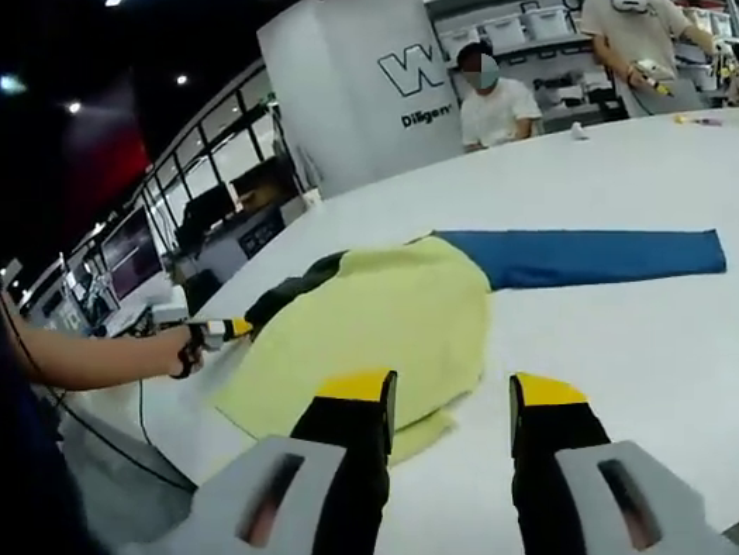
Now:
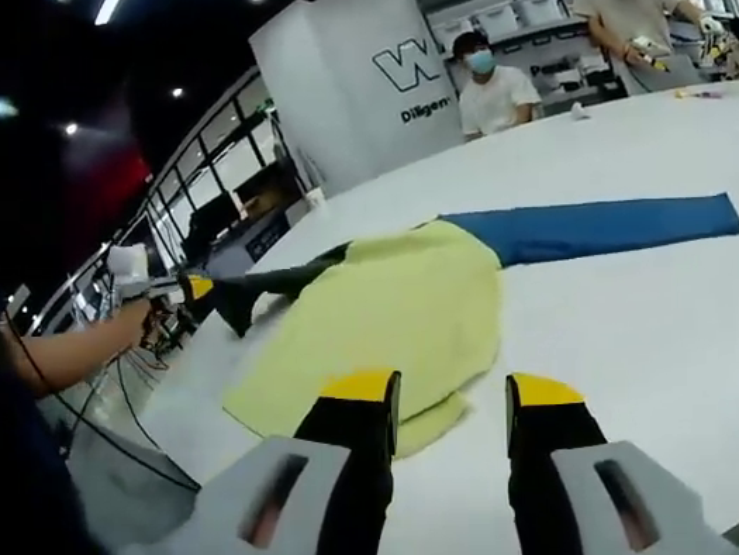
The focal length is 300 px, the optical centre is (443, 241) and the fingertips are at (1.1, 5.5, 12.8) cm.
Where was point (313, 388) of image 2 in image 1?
[307, 392]
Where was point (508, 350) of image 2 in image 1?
[494, 371]
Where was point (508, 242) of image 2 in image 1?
[499, 266]
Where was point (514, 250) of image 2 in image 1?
[504, 273]
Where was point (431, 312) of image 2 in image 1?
[421, 328]
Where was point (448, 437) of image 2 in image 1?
[432, 450]
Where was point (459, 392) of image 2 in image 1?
[443, 410]
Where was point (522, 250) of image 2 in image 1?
[512, 274]
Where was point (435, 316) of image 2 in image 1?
[425, 333]
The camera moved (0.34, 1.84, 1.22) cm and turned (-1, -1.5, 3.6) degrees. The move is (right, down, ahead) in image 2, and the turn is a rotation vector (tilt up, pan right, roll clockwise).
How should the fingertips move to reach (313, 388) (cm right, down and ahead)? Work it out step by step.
Match in image 1: (307, 392)
Lens distortion: too large to triangulate
Depth ≈ 27.6 cm
Right of the camera ≈ -14.2 cm
Down from the camera ≈ 16.0 cm
From the fingertips = (right, down, depth) − fingertips = (-14.2, 16.0, 27.6) − (1.1, 5.5, 12.8) = (-15.3, 10.5, 14.8) cm
Is that point where the fingertips would close? no
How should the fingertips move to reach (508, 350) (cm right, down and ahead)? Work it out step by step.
Match in image 1: (494, 371)
Lens distortion: too large to triangulate
Depth ≈ 23.9 cm
Right of the camera ≈ 5.6 cm
Down from the camera ≈ 9.3 cm
From the fingertips = (right, down, depth) − fingertips = (5.6, 9.3, 23.9) − (1.1, 5.5, 12.8) = (4.5, 3.8, 11.1) cm
Is that point where the fingertips would close? no
